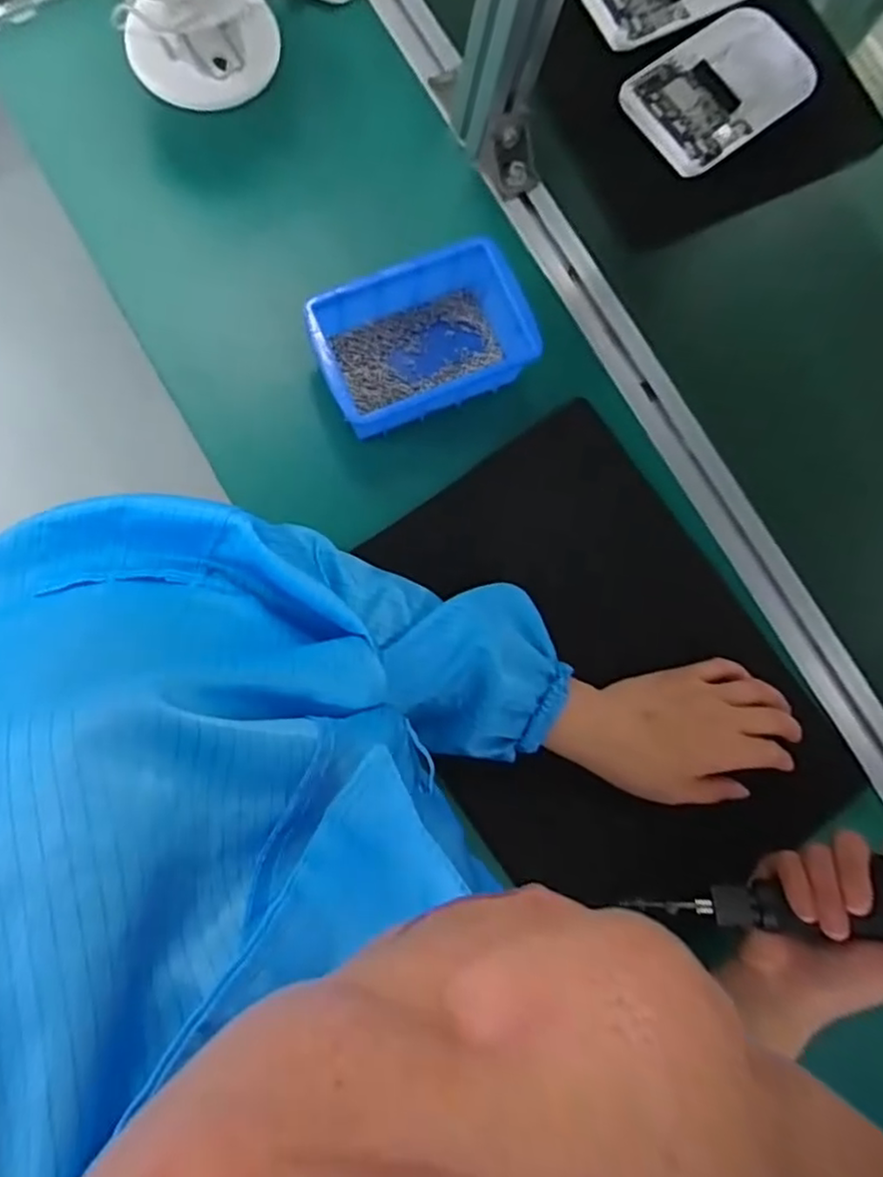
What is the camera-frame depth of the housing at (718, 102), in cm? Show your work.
Opposite edges: (644, 136), (789, 33)
Actual size parallel to the image plane ≈ 14.4 cm
Size in the image = √((789 - 644)² + (136 - 33)²) = 178 px
Focal length ≈ 680 px
Depth = focal length · actual size / size in the image = 680 · 14.4 / 178 = 55.0 cm
